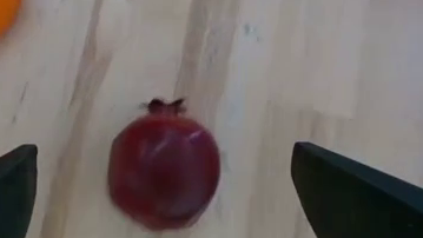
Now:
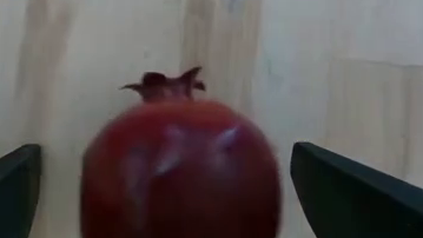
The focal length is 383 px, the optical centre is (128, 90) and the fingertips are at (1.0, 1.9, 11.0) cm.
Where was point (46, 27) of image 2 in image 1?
[93, 64]
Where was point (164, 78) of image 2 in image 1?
[162, 103]
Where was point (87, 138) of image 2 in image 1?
[116, 132]
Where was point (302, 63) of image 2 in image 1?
[249, 101]
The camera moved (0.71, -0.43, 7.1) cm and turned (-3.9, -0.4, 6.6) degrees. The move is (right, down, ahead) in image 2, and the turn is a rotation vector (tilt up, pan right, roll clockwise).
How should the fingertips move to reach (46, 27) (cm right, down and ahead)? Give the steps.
Match in image 1: (93, 64)
Lens distortion: small
With the camera's turn undone = (93, 64) rotated by (3.9, 0.4, -6.6) degrees = (91, 42)
Shift in x = 91 − 46 = 45 px
Pixels from centre = 91 − 128 = -37 px
Depth = (focal length × move right − pixels from centre × move ahead) / shift = (383 × 0.71 − (-37) × 7.1) / 45 = (271.93 − (-262.7)) / 45 = 534.63 / 45 = 11.9 cm
Right of the camera = (x − centre x) × depth / focal length = (46 − 128) × 11.9 / 383 = -2.5 cm
Down from the camera = (y − centre y) × depth / focal length = (27 − 90) × 11.9 / 383 = -2.0 cm
Offset = (right, down, depth) − fingertips = (-2.5, -2.0, 11.9) − (1.0, 1.9, 11.0) = (-3.5, -3.9, 0.9) cm
Between the fingers? no
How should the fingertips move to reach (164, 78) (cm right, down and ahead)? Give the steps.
Match in image 1: (162, 103)
Lens distortion: small
With the camera's turn undone = (162, 103) rotated by (3.9, 0.4, -6.6) degrees = (164, 73)
Shift in y = 73 − 78 = -5 px, too small to triangulate
Depth by eye ≈ 11.3 cm
Right of the camera = (x − centre x) × depth / focal length = (164 − 128) × 11.3 / 383 = 1.1 cm
Down from the camera = (y − centre y) × depth / focal length = (78 − 90) × 11.3 / 383 = -0.4 cm
Offset = (right, down, depth) − fingertips = (1.1, -0.4, 11.3) − (1.0, 1.9, 11.0) = (0.1, -2.3, 0.3) cm
Between the fingers? no
